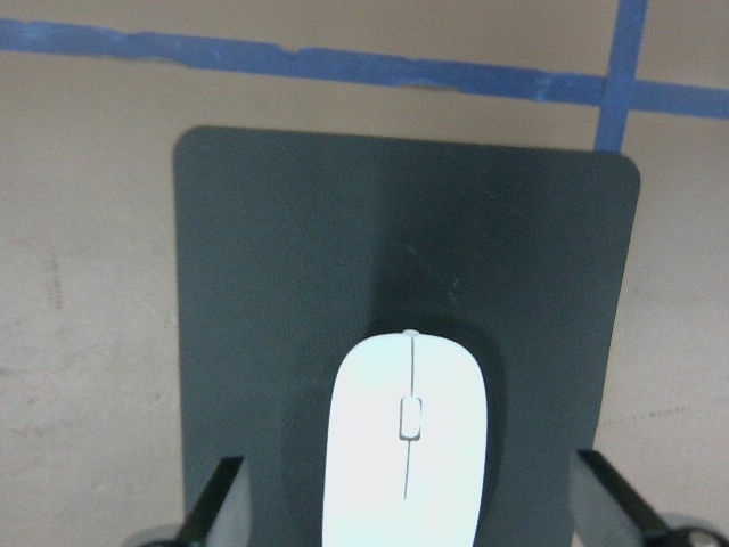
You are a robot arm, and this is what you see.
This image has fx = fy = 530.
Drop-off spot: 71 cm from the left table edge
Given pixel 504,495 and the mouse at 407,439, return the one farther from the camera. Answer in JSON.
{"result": "pixel 504,495"}

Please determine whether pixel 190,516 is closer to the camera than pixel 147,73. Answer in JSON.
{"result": true}

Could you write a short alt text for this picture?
A white computer mouse rests on a dark pad on a tan surface marked with blue tape.

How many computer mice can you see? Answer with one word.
One

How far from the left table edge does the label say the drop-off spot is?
71 cm

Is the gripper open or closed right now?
It's open.

